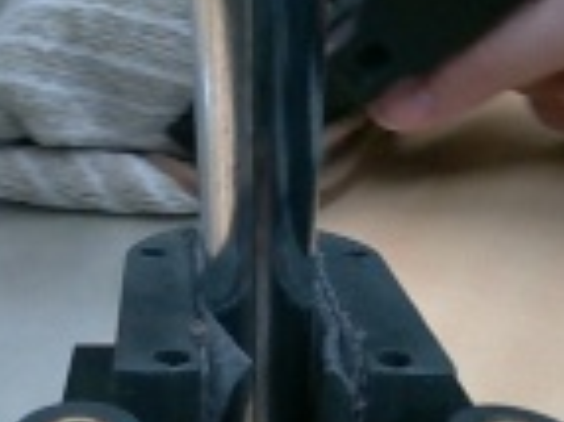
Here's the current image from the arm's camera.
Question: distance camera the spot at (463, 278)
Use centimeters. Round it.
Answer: Depth: 26 cm.

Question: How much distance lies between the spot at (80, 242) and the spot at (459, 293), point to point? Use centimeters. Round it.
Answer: About 11 cm, straight-line.

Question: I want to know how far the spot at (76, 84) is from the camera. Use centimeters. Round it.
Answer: Its depth is about 26 cm.

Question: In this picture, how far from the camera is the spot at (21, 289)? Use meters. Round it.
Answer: The camera is 0.25 m from the spot at (21, 289).

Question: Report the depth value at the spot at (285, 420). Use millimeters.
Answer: Estimated at 91 mm.

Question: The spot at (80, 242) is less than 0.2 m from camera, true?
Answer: No.

